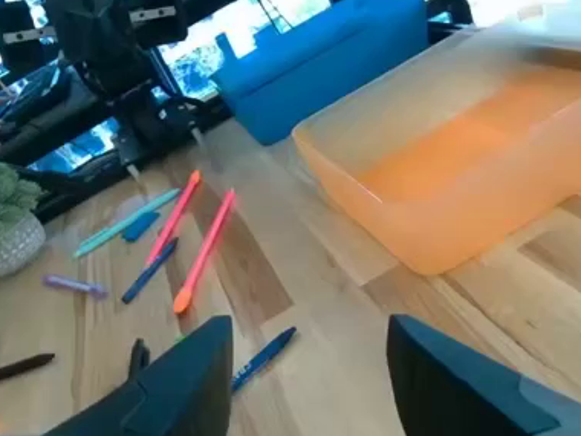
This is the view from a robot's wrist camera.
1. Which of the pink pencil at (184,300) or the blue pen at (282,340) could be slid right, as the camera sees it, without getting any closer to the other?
The blue pen.
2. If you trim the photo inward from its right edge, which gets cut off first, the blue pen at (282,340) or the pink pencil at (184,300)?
The blue pen.
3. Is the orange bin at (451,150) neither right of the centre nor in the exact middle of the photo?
No.
